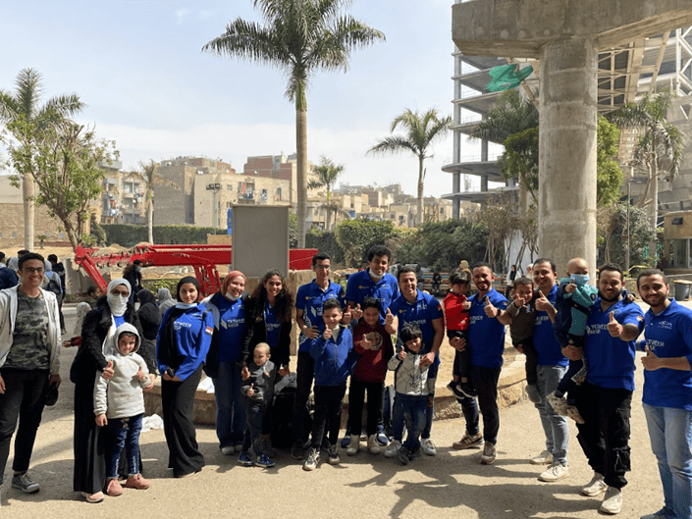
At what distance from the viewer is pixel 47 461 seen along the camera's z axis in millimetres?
4987

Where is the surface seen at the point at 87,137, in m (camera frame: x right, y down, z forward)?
(-7.86, -3.70, 17.21)

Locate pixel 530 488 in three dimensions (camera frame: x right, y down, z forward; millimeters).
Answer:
(1449, 1795, 4388)

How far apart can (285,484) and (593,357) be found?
8.34 feet

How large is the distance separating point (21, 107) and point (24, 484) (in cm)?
2148

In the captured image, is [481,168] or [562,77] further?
[481,168]

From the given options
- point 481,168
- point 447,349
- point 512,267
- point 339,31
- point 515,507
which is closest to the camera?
point 515,507

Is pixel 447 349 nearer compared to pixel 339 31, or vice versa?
pixel 447 349

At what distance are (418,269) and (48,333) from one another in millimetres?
25401

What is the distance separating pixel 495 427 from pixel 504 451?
0.43 m

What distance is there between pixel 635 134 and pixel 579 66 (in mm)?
30680

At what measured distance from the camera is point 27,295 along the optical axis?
4269 millimetres

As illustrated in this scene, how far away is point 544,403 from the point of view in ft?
15.5

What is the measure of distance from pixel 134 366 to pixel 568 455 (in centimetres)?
382

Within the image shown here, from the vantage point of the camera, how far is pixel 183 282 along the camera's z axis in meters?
4.82

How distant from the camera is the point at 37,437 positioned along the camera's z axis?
566 centimetres

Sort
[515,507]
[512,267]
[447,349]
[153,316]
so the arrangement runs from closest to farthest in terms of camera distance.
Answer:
1. [515,507]
2. [153,316]
3. [447,349]
4. [512,267]

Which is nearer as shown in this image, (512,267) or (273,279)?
(273,279)

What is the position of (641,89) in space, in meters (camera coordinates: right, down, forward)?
(27.11, -15.57, 51.54)

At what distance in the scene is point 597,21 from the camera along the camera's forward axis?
9.58m

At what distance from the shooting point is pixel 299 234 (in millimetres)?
20818

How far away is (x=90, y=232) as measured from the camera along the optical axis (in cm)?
5323

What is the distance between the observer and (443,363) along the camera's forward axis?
8328mm
